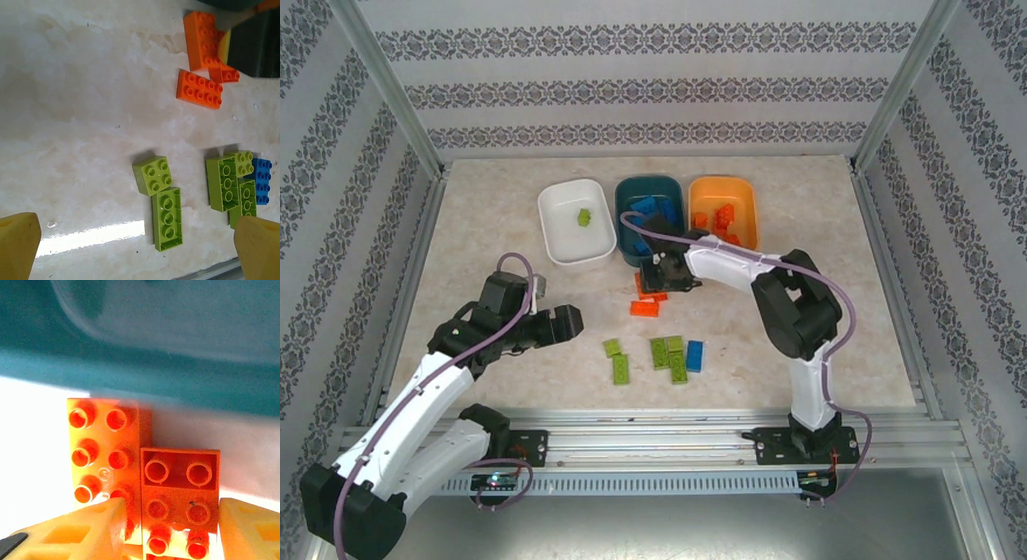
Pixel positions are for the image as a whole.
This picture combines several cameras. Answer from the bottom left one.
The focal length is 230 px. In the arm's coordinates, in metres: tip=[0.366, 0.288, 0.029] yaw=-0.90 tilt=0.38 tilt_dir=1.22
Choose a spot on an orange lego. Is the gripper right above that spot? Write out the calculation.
Orange lego: pixel (179, 484)
Where the gripper would land: (172, 509)
Offset right in the image: about 0.003 m
Offset up in the image: about 0.012 m
Image right, in the arm's axes = (cos(yaw), sin(yaw)) = (cos(-0.90), sin(-0.90)) = (0.622, -0.783)
Image up, in the arm's axes = (-sin(yaw), cos(yaw)) = (0.783, 0.622)
Move = offset right * image right + offset up * image up = 0.003 * (0.622, -0.783) + 0.012 * (0.783, 0.622) = (0.011, 0.005) m
New position = tip + move = (0.366, 0.288) + (0.011, 0.005) = (0.377, 0.293) m
Distance to move = sqrt(0.011^2 + 0.005^2) = 0.012 m
Lined up (within 0.02 m)? 0.012 < 0.02, so yes
